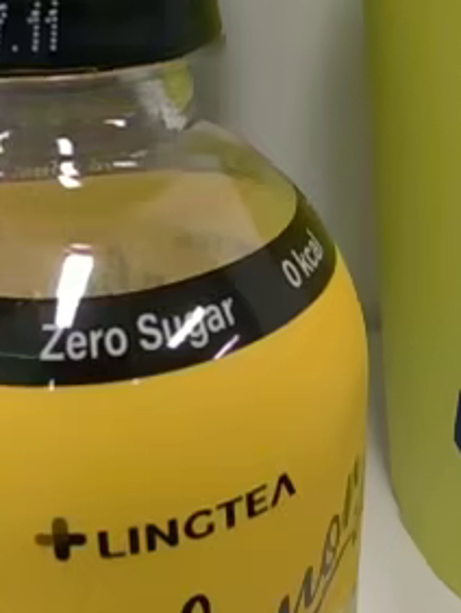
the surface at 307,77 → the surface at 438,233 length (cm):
16
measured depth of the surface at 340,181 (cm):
38
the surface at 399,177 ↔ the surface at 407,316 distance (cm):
4
